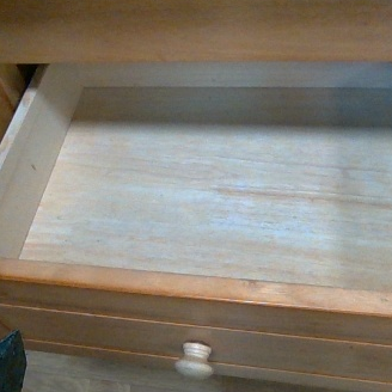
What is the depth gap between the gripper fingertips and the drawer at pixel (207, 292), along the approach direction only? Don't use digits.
one hundred fifteen millimetres
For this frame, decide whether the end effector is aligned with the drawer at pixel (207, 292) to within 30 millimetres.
nope
